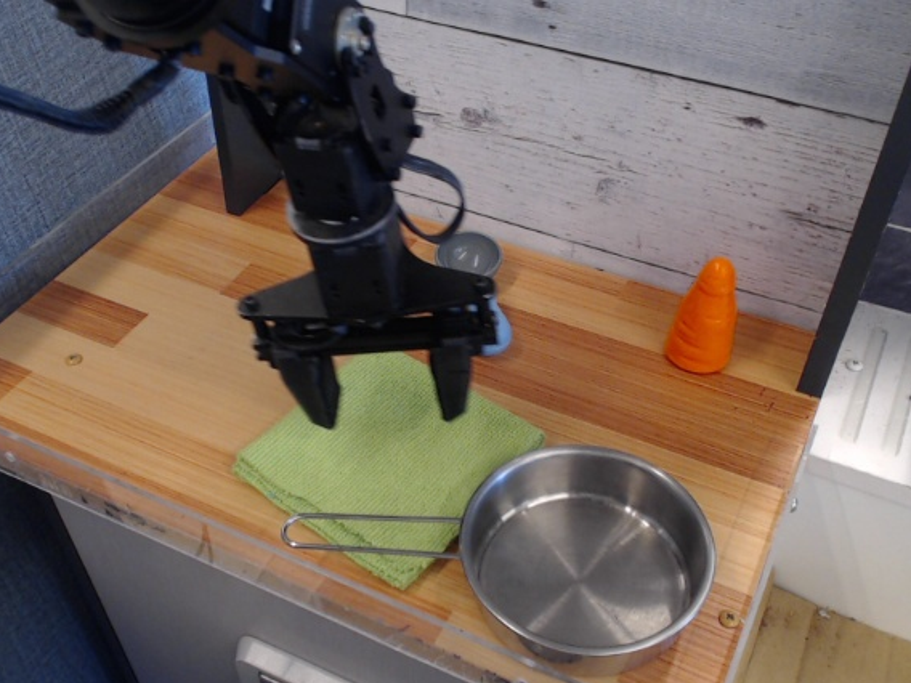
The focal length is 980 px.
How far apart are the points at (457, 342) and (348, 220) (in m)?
0.070
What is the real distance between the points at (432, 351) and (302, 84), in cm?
13.5
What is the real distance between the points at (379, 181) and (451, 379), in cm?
9.3
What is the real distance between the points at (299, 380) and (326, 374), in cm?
2.3
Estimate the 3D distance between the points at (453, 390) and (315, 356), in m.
0.058
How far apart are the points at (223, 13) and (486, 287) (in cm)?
17.6
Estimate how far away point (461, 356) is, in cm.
39.0
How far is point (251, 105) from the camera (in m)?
0.321
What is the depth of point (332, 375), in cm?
43.7
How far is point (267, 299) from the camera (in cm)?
39.2
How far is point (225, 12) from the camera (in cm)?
22.6
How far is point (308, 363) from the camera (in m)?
0.396
